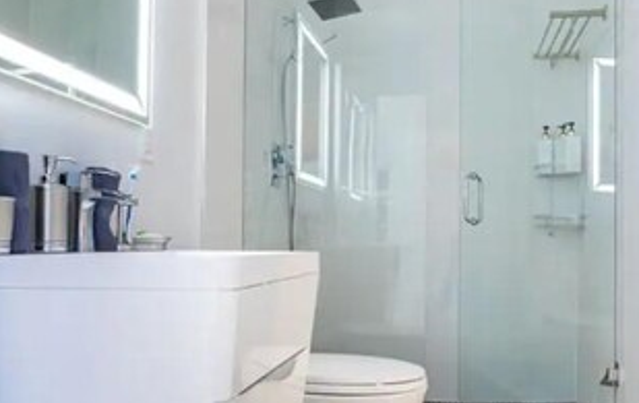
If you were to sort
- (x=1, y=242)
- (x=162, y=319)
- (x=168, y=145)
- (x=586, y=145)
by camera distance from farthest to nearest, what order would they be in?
(x=586, y=145), (x=168, y=145), (x=1, y=242), (x=162, y=319)

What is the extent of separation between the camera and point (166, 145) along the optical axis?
209 centimetres

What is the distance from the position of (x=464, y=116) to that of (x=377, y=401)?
163cm

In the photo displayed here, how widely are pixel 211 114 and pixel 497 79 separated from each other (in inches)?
54.3

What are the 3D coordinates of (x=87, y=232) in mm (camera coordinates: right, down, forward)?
(-480, 66, 1459)

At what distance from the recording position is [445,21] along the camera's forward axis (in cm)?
316

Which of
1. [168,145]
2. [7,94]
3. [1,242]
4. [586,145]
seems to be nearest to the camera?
[1,242]

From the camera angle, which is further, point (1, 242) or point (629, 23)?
point (629, 23)

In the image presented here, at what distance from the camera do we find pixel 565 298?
2.85 metres

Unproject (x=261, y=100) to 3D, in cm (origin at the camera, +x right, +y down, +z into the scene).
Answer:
(-23, -42, 282)

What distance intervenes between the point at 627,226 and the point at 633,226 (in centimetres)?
8

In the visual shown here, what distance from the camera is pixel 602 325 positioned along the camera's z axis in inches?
97.4

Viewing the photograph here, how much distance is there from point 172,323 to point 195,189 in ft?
4.22

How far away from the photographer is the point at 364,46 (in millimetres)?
3169

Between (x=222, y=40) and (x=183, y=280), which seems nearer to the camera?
(x=183, y=280)

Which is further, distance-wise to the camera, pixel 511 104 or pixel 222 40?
pixel 511 104

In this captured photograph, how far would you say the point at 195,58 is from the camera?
2.27 m

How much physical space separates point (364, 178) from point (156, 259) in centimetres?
221

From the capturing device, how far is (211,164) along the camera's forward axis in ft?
7.63

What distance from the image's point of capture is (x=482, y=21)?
3.03 metres

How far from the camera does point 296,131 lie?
3.02m

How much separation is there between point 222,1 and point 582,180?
1.63 meters

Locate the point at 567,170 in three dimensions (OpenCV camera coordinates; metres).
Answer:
(1.10, -0.14, 2.82)
